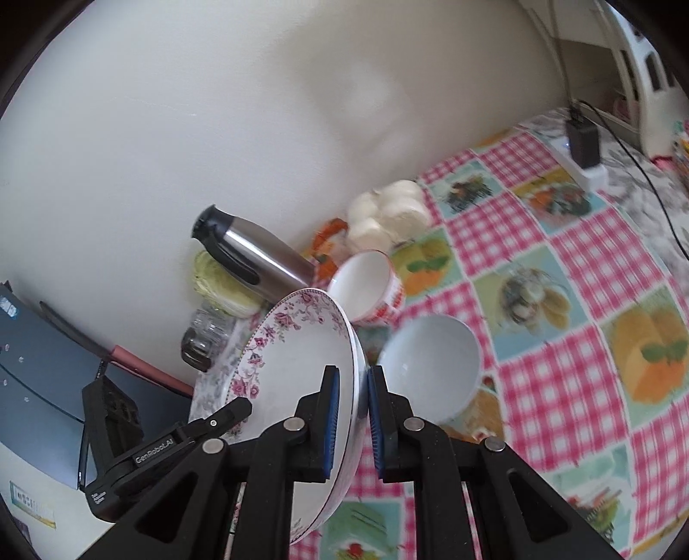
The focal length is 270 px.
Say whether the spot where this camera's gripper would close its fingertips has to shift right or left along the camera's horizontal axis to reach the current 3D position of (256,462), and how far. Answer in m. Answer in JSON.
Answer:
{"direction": "left", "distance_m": 0.027}

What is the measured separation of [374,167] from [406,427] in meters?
0.569

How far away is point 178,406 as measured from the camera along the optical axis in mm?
1345

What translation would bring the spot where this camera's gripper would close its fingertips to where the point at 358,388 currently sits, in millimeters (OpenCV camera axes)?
(3, 0, -20)

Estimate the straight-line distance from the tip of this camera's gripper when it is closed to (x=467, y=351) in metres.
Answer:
0.157

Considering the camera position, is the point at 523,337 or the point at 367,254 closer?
the point at 523,337

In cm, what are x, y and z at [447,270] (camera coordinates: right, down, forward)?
(13.6, -4.6, 34.9)

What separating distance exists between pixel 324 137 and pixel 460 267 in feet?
1.276

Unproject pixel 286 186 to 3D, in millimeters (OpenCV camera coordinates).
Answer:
(-146, -274, 563)

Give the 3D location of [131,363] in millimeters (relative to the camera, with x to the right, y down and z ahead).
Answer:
(-1347, 373, 1199)

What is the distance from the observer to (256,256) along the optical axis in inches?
19.30

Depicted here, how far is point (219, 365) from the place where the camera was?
27.41 inches

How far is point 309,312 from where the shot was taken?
0.198 meters

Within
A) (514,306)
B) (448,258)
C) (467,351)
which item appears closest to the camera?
(467,351)

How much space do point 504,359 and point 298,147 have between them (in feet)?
1.775

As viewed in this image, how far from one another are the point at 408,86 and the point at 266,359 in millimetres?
539

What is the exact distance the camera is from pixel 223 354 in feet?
2.294

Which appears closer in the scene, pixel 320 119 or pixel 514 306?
pixel 514 306

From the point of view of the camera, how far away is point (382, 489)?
0.821 feet

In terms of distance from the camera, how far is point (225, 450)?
0.065 meters

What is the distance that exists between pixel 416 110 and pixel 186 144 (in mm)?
517

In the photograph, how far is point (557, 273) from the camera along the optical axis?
0.772 ft

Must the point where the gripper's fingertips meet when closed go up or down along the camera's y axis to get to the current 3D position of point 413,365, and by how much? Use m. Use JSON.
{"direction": "down", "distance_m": 0.033}

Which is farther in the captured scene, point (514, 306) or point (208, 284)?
point (208, 284)

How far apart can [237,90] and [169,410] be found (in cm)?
167.9

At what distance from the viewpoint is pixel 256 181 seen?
1.801ft

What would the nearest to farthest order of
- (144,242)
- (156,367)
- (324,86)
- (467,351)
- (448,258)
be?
1. (467,351)
2. (448,258)
3. (324,86)
4. (144,242)
5. (156,367)
